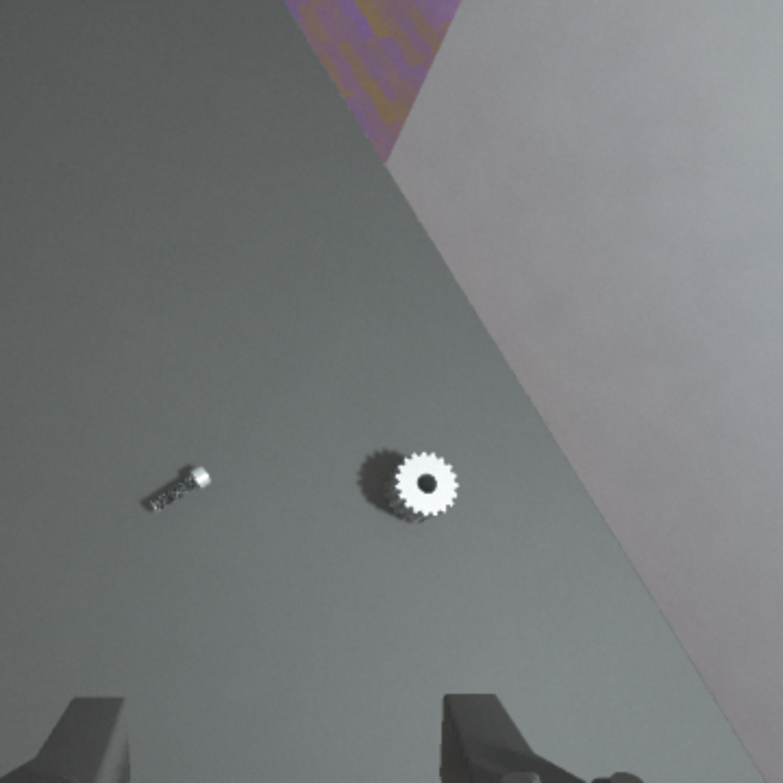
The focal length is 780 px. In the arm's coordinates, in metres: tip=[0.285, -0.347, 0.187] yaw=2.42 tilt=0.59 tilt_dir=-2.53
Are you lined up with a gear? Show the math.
Gear: at (427, 479)
Spot straight below the gripper: (207, 699)
Error right in the picture ≈ 0.095 m
Error up in the picture ≈ 0.092 m
Picture right, in the arm's axes = (cos(yaw), sin(yaw)) = (cos(2.42), sin(2.42)) = (-0.751, 0.661)
Picture up, in the arm's axes = (-sin(yaw), cos(yaw)) = (-0.661, -0.751)
Move = error right × picture right + error up × picture up = 0.095 × (-0.751, 0.661) + 0.092 × (-0.661, -0.751) = (-0.132, -0.006) m
New position = tip + move = (0.285, -0.347) + (-0.132, -0.006) = (0.153, -0.353) m
Distance to move = √((-0.132)² + (-0.006)²) = 0.132 m
Lined up (within 0.02 m)? 0.132 ≥ 0.02, so no
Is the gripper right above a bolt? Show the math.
Bolt: at (183, 488)
Spot straight below the gripper: (207, 699)
Error right in the picture ≈ -0.014 m
Error up in the picture ≈ 0.086 m
Picture right, in the arm's axes = (cos(yaw), sin(yaw)) = (cos(2.42), sin(2.42)) = (-0.751, 0.661)
Picture up, in the arm's axes = (-sin(yaw), cos(yaw)) = (-0.661, -0.751)
Move = error right × picture right + error up × picture up = -0.014 × (-0.751, 0.661) + 0.086 × (-0.661, -0.751) = (-0.046, -0.074) m
New position = tip + move = (0.285, -0.347) + (-0.046, -0.074) = (0.239, -0.421) m
Distance to move = √((-0.046)² + (-0.074)²) = 0.087 m
Lined up (within 0.02 m)? 0.087 ≥ 0.02, so no
